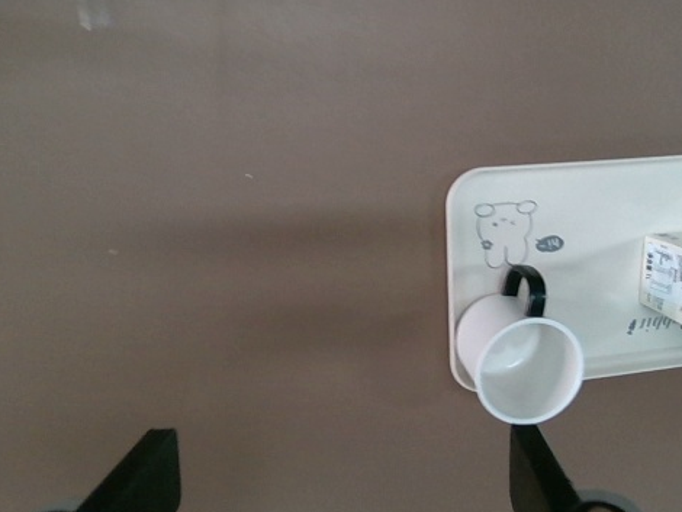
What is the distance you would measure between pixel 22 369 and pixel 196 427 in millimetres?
158

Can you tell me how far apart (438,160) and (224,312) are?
0.775 feet

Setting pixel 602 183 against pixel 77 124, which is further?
pixel 602 183

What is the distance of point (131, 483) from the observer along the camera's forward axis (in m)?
0.128

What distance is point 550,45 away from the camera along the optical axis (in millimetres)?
480

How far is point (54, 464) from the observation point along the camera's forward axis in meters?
0.538

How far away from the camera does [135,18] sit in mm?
451

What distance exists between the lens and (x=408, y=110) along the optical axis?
1.591 ft

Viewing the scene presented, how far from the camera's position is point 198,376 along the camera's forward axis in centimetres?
52.9

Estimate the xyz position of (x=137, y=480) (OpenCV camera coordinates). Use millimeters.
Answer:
(-45, 50, 130)

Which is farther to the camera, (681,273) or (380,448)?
(380,448)

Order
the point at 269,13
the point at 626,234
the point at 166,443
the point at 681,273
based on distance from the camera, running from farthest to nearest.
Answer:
the point at 626,234
the point at 681,273
the point at 269,13
the point at 166,443

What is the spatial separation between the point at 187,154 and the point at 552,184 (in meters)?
0.328

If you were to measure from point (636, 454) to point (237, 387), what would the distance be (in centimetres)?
42.8

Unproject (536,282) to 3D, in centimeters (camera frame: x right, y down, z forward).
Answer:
(16.5, 2.2, 46.5)

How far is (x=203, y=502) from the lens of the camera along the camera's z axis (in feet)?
1.837

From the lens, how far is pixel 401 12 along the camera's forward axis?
1.523ft

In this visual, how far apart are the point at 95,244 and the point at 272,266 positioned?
0.491ft

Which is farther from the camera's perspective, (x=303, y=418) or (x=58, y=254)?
(x=303, y=418)

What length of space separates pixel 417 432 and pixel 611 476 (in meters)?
0.227

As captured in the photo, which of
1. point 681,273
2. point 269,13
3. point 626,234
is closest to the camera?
point 269,13

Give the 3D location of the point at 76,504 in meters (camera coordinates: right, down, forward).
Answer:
(-0.243, 0.229, 0.548)

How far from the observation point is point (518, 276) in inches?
20.13
